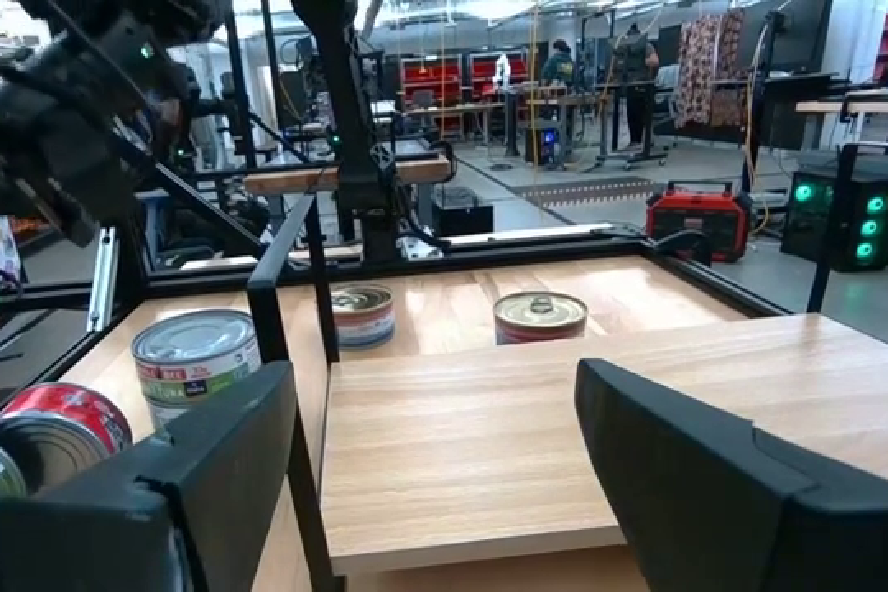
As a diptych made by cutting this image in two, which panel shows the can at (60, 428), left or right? left
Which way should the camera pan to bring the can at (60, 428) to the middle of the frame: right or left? left
